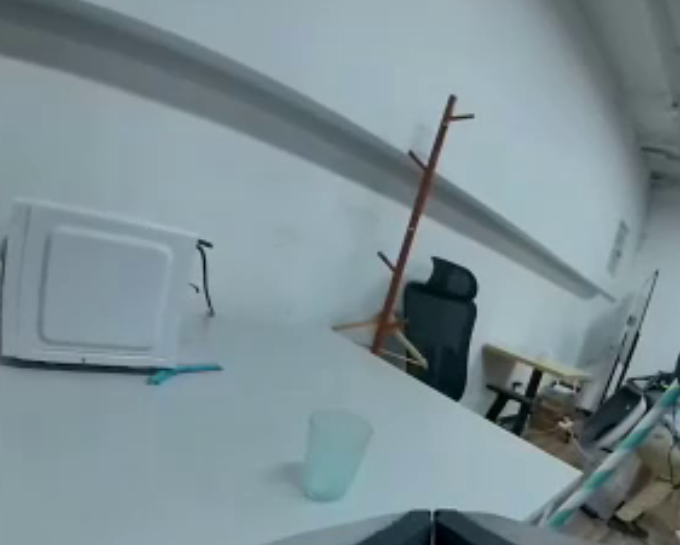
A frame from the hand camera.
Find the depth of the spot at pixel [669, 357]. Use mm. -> 2791 mm.
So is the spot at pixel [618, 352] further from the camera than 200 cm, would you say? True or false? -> True.
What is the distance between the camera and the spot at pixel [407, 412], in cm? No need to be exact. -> 73 cm.
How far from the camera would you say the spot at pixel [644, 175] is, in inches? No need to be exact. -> 122 in.
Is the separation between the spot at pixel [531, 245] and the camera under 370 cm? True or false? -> True.
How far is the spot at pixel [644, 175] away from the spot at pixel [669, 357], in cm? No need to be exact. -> 204 cm.
